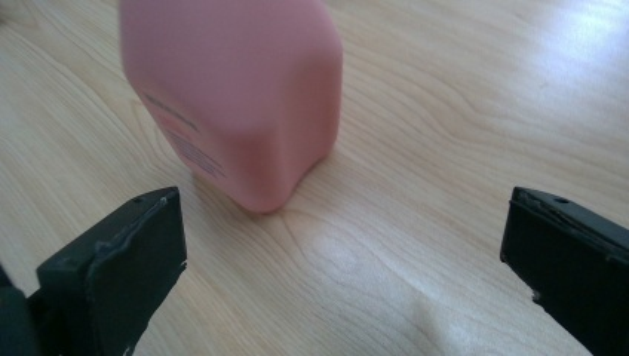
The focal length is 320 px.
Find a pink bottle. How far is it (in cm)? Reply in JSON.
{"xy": [232, 63], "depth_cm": 9.3}
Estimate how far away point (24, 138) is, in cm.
19.4
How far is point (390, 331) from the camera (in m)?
0.129
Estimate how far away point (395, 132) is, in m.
0.183
